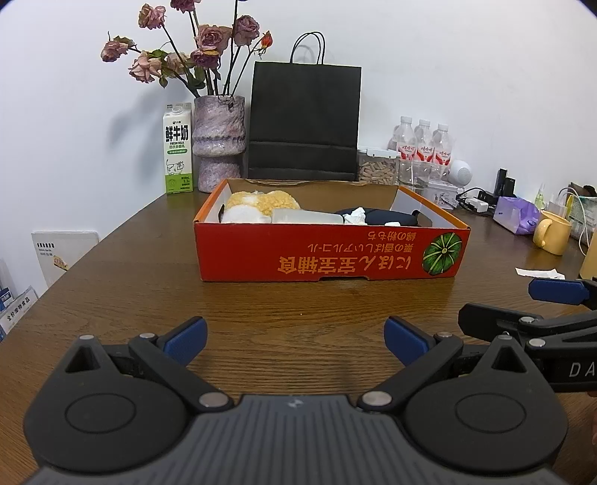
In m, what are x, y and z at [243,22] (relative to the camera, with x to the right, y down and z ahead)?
(-0.110, -0.477, 0.434)

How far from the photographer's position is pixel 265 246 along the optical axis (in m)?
0.29

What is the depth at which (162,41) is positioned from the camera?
0.57 meters

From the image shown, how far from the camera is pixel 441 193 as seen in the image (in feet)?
2.15

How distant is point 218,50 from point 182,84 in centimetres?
25.3

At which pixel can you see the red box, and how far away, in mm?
[328, 254], 298 mm

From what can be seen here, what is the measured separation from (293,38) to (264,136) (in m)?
0.31

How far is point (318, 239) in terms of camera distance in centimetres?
28.8

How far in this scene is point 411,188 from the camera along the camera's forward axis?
633 millimetres

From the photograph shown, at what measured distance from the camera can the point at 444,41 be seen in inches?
22.77

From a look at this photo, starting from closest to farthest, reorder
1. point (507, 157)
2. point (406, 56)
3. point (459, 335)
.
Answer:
point (459, 335) < point (406, 56) < point (507, 157)

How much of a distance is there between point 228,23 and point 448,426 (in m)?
0.87

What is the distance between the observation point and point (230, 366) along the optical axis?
0.655 ft

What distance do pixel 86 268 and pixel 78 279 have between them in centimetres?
3.1

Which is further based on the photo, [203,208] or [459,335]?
[203,208]

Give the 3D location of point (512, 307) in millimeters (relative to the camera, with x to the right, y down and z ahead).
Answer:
(276, 73, 271)

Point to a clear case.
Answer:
(306, 215)

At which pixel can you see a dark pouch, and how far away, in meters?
(388, 216), 0.409 meters

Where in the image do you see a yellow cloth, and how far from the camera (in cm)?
(267, 202), 35.7 cm

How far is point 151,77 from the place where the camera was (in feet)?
1.48
